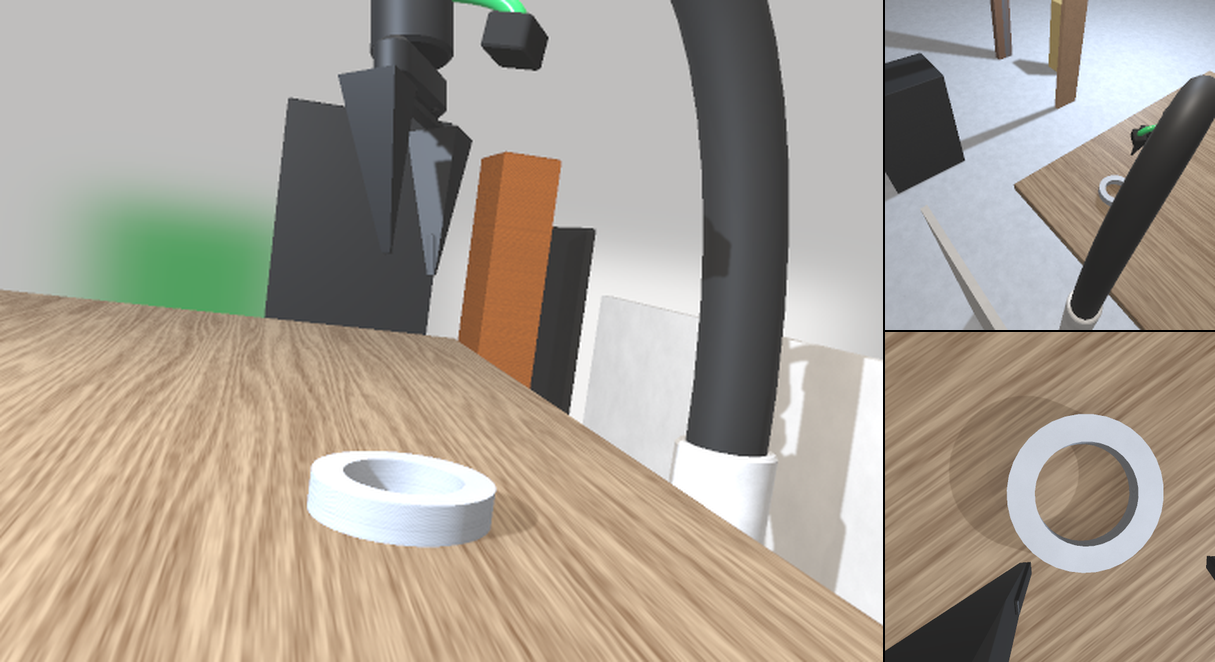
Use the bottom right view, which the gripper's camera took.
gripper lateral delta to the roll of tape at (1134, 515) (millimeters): 24 right
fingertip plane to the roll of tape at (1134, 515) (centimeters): 13
